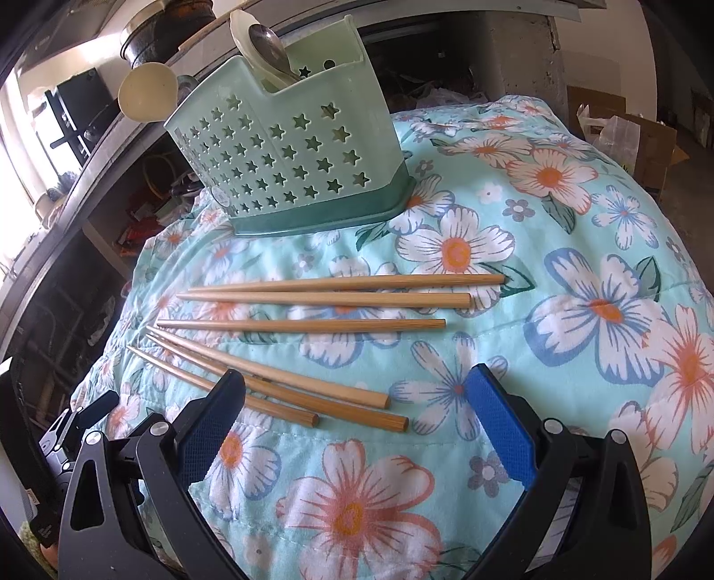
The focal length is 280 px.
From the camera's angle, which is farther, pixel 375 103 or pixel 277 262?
pixel 277 262

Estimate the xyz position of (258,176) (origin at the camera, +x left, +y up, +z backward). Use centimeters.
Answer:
(7.0, 8.7, -18.0)

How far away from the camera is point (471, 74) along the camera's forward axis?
1.376 ft

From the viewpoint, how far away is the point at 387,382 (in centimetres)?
11.5

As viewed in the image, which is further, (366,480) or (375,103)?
(375,103)

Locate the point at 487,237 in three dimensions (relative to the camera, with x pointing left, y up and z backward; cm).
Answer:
(-7.0, 3.0, -13.0)

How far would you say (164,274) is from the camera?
264 millimetres

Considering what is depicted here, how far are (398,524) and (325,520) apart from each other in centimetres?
2.9

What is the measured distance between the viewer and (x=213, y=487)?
0.327 ft

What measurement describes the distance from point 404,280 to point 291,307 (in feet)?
0.230

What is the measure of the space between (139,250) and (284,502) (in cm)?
112.6

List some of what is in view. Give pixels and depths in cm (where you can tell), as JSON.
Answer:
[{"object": "metal spoon", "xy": [267, 43]}, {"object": "caddy", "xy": [285, 161], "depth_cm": 16.3}]

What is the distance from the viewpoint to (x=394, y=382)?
11.3 cm

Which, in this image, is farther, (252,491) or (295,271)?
(295,271)

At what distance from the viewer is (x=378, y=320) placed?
0.133 metres

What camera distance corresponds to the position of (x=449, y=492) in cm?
7.4

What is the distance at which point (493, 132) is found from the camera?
195mm

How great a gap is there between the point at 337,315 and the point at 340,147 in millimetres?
100
